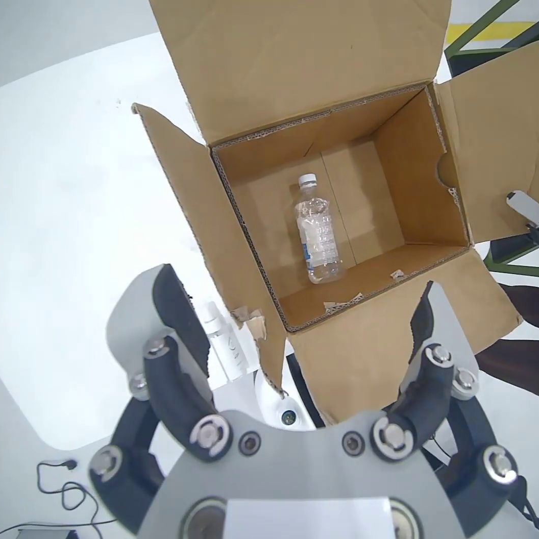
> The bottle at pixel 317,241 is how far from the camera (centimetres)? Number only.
41.1
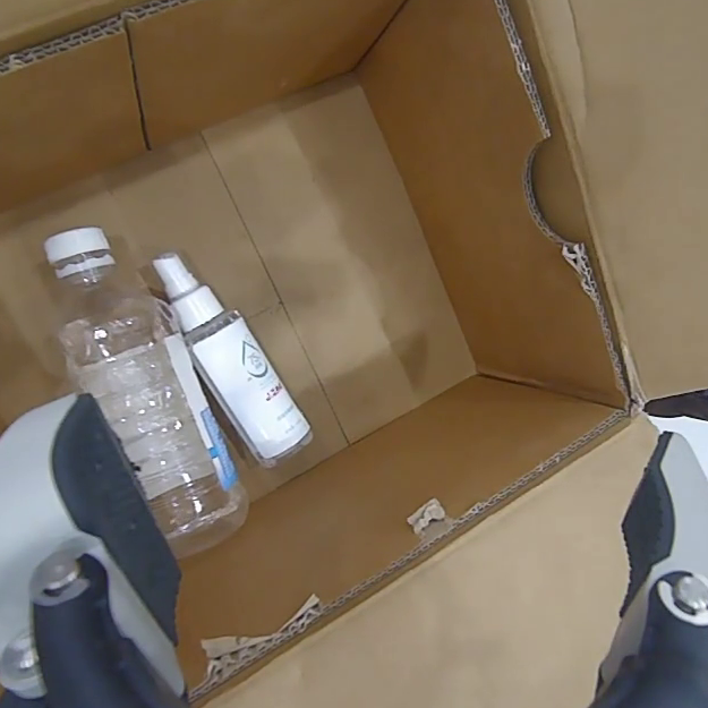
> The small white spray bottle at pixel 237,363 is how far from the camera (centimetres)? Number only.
31.6
